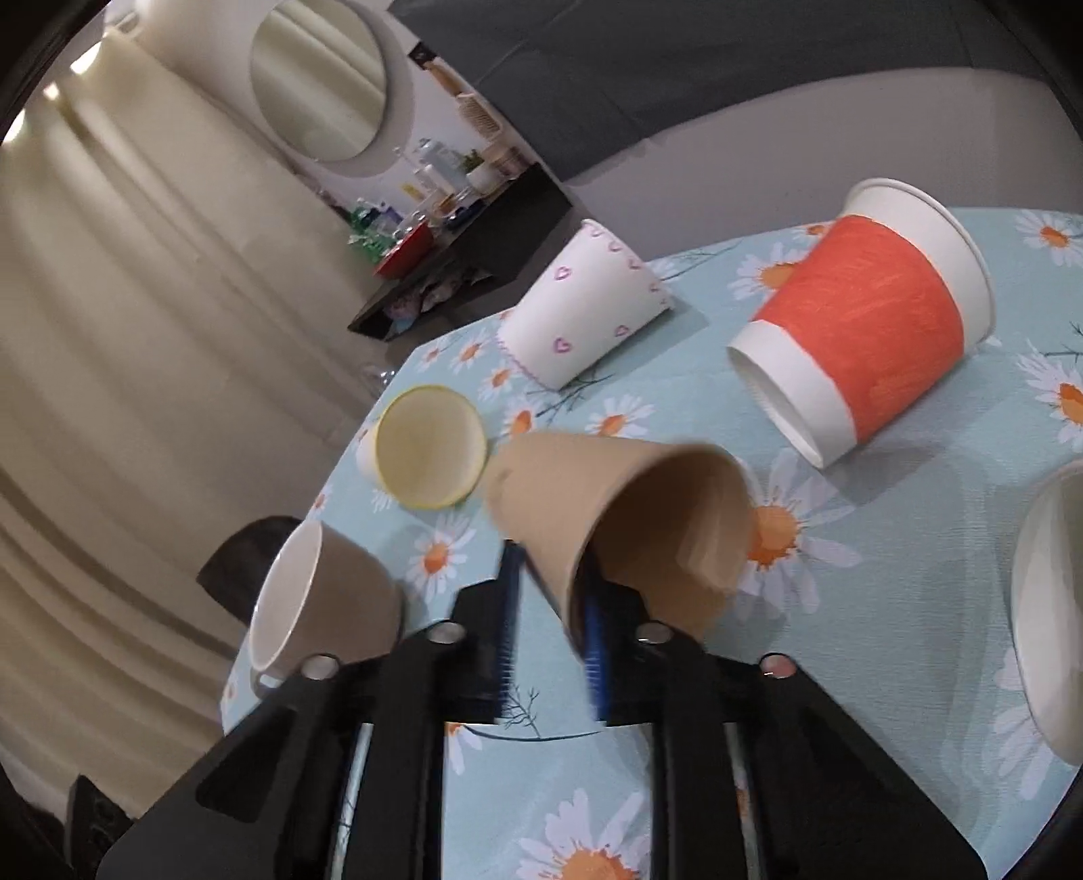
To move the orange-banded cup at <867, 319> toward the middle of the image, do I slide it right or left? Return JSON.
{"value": "left"}

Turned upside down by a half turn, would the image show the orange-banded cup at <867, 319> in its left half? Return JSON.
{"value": "yes"}

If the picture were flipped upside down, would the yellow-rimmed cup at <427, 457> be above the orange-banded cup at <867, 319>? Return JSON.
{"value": "yes"}

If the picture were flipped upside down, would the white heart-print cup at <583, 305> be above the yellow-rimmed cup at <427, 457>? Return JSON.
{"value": "no"}

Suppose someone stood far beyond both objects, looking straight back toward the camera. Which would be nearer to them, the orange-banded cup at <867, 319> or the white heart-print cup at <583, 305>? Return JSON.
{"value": "the white heart-print cup"}

